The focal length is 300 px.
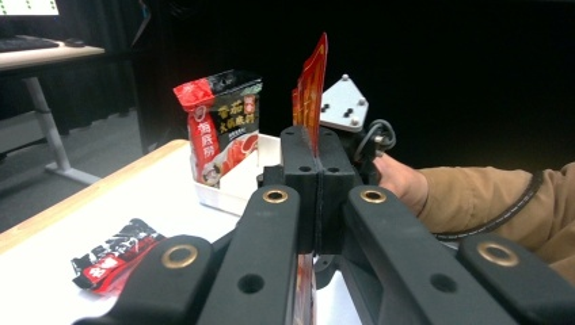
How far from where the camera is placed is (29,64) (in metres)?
1.02

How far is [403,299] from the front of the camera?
0.05 m

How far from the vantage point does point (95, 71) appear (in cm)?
229.4

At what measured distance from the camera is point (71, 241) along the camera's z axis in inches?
16.80

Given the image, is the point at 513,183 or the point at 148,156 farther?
the point at 148,156

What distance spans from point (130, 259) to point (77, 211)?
0.17m

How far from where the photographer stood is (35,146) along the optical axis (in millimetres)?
2018

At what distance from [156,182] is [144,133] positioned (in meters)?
1.10

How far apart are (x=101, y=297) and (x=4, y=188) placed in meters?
1.81

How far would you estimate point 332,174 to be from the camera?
0.286 feet

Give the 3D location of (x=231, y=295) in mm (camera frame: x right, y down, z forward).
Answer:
(-9, 22, 49)

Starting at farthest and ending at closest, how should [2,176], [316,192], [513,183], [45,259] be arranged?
[2,176] > [45,259] > [513,183] > [316,192]

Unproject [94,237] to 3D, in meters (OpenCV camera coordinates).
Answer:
(-0.288, 0.112, 0.436)

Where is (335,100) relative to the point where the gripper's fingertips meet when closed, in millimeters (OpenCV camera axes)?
(38, -50, 152)

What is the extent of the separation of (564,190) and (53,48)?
1750mm

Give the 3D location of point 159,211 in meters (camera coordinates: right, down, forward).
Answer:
(-0.217, 0.083, 0.497)

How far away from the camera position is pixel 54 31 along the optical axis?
166.0 cm

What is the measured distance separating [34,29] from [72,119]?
31.61 inches

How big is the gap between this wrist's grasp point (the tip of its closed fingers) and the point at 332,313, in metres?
0.31

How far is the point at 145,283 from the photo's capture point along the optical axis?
0.168 ft

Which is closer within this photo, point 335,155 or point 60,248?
point 335,155

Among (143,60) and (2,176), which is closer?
(143,60)

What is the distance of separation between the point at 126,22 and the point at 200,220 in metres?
2.13

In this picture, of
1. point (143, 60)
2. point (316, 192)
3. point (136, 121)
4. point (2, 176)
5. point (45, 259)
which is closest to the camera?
point (316, 192)

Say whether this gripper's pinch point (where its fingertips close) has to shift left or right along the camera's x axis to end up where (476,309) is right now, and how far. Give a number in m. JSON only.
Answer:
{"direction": "right", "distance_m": 0.025}

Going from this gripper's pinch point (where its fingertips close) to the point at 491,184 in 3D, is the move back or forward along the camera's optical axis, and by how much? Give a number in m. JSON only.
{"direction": "forward", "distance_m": 0.225}

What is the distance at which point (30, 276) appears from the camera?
37.3 cm
